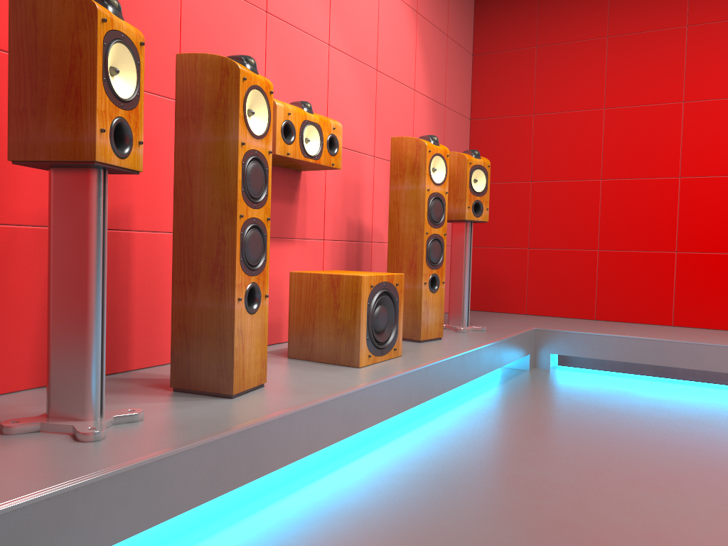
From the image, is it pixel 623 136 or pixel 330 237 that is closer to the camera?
pixel 330 237

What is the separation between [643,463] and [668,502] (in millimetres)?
347

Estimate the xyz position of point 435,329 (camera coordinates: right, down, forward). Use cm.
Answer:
(37, 29, 324)

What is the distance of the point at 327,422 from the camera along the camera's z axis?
1930 mm

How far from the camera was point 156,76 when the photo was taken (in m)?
2.29

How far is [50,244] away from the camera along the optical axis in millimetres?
1540

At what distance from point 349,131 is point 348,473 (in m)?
2.01

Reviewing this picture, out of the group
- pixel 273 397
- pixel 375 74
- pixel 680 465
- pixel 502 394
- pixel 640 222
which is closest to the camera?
pixel 273 397

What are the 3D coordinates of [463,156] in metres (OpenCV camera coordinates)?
(0.57, -0.67, 3.59)

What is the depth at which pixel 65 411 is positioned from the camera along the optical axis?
155 cm

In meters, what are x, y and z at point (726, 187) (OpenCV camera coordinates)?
(2.35, -0.55, 4.08)

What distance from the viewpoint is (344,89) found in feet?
11.1

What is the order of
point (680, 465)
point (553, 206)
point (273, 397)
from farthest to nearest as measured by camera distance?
point (553, 206) > point (680, 465) > point (273, 397)

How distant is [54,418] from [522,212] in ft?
12.6

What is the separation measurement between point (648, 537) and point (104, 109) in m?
1.69

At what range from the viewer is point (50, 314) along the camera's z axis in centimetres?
155

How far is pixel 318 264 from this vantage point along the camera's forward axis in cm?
324

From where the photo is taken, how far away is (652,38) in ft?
14.0

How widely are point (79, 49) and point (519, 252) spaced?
151 inches

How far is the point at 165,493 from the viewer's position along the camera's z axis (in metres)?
1.38

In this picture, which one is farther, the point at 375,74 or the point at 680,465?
the point at 375,74

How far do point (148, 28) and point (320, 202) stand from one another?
4.05 feet

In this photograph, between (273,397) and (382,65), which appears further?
(382,65)
